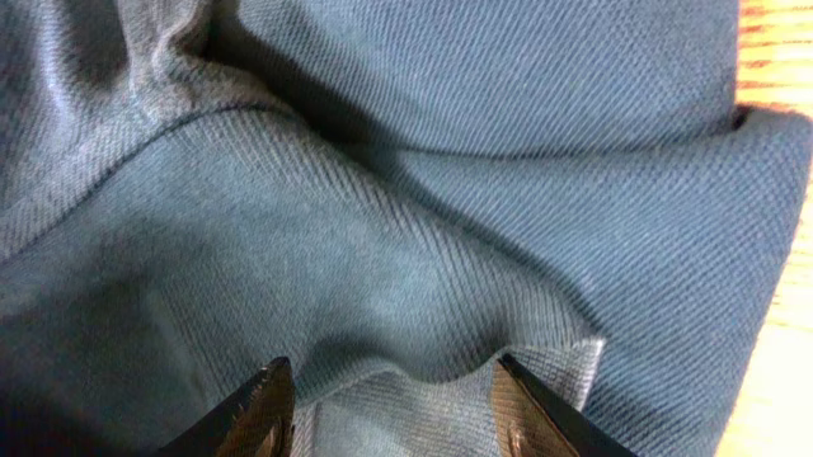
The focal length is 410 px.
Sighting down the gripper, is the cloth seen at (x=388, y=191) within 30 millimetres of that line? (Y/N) N.
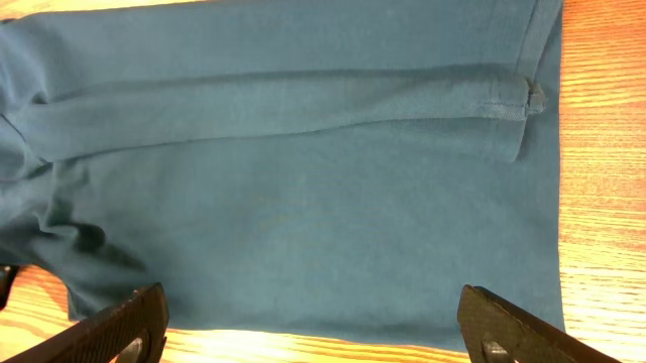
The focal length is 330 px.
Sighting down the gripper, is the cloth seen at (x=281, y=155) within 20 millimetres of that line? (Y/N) N.
